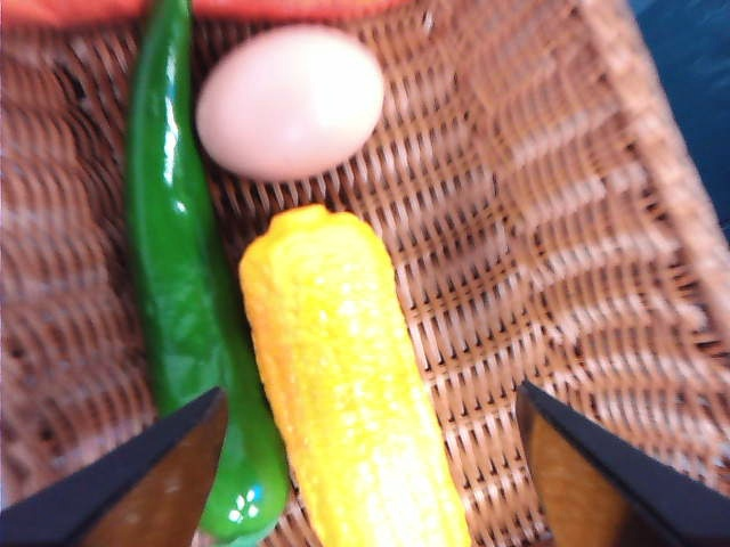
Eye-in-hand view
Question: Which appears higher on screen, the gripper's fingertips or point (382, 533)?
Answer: the gripper's fingertips

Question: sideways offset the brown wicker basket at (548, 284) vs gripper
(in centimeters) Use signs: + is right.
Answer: +6.6

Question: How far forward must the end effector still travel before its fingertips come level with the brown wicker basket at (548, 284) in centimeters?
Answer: 8.0

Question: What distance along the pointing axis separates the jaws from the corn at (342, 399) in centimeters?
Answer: 1.7

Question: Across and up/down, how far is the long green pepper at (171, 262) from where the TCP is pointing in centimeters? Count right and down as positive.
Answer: -6.2, -1.9

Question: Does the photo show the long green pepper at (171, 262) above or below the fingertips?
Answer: above

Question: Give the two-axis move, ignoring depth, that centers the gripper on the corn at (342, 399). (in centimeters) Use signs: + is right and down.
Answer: -0.9, +1.2

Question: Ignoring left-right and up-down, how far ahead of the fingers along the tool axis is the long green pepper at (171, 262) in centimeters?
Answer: 4.3

